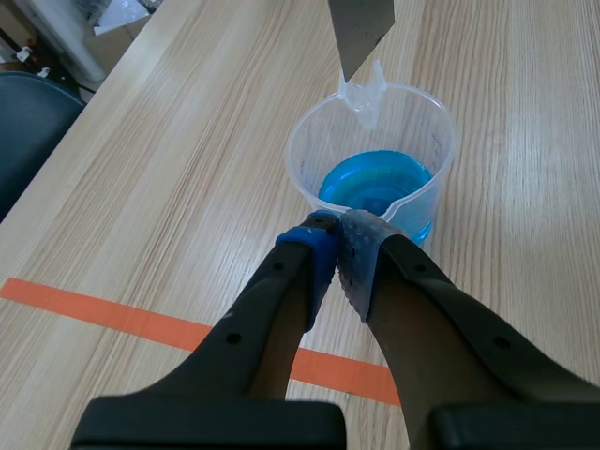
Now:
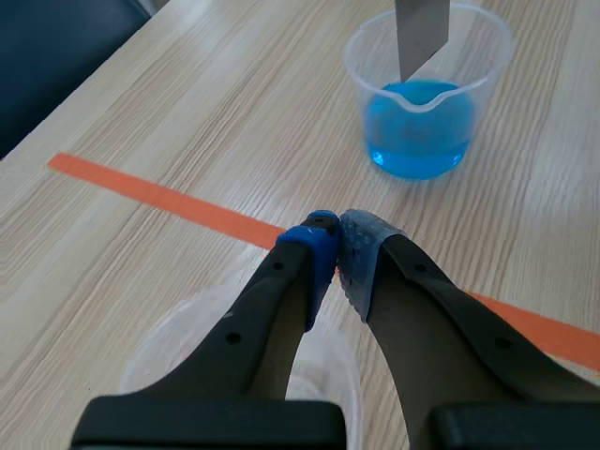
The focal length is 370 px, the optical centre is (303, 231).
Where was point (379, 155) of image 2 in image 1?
hidden
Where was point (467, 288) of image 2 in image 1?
hidden
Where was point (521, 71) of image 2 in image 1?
[470, 115]
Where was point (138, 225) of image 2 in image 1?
[105, 356]
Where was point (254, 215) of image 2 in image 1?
hidden
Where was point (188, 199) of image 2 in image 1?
[154, 316]
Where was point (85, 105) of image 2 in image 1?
[31, 217]
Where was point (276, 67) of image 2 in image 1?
[222, 145]
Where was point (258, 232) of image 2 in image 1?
hidden
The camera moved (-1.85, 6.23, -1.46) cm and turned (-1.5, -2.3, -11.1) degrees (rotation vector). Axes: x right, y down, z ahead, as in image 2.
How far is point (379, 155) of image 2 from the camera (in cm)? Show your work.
Same point in image 1: hidden, so can't triangulate
Estimated depth: about 25.8 cm
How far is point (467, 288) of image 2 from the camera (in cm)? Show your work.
Same point in image 1: hidden, so can't triangulate
Estimated depth: about 22.2 cm
